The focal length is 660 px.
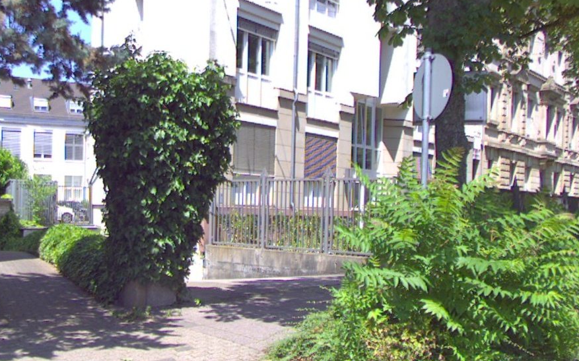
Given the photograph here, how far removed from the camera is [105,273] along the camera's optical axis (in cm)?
851

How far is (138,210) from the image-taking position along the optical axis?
7.92 meters

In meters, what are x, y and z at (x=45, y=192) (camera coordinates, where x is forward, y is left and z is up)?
(28.72, 11.17, -0.46)

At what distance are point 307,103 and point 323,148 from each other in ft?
5.49

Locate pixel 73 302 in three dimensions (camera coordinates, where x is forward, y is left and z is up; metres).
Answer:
(8.39, 2.88, -1.57)

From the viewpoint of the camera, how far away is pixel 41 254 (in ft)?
48.0

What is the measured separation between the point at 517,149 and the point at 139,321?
35132mm

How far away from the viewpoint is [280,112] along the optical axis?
2131 centimetres

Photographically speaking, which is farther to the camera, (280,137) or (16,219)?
(16,219)

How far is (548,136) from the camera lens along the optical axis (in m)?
43.9

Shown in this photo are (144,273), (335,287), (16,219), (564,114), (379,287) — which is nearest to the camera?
(379,287)

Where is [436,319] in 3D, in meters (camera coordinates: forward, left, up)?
(5.98, -1.24, -1.17)

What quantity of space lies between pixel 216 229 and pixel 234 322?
10900 mm

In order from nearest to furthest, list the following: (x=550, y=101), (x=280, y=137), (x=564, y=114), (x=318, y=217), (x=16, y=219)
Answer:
(x=318, y=217), (x=280, y=137), (x=16, y=219), (x=550, y=101), (x=564, y=114)

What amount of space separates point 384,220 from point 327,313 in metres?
1.23

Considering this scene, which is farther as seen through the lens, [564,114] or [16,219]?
[564,114]

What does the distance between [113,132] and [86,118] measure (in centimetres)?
37

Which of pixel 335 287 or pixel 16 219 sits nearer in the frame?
pixel 335 287

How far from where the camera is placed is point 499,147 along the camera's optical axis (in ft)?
124

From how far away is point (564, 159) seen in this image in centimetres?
4790

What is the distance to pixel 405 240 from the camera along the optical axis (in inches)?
235

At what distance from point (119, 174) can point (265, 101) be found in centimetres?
1313

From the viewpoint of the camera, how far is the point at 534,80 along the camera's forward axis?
42.0 m
